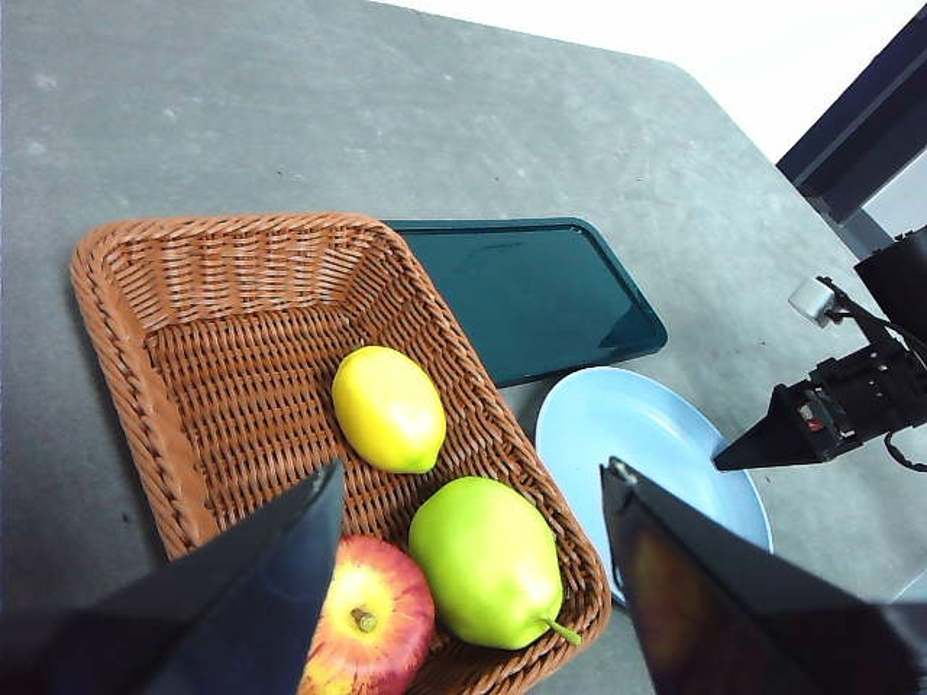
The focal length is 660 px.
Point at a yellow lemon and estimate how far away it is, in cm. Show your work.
Pixel: (388, 410)
Opposite edges: (389, 348), (389, 472)
Span in the image = 472 − 348 = 124 px
Real span ≈ 6.9 cm
Depth = focal length × real span ÷ span in the image = 660 × 6.9 ÷ 124 = 36.7 cm
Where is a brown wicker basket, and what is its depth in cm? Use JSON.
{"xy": [219, 277], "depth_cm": 39.2}
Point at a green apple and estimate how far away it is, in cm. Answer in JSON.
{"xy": [488, 559], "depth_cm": 30.3}
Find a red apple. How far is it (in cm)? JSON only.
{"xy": [365, 621], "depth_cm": 26.6}
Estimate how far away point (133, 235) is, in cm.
34.6
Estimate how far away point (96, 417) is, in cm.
34.5
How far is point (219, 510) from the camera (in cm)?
33.1
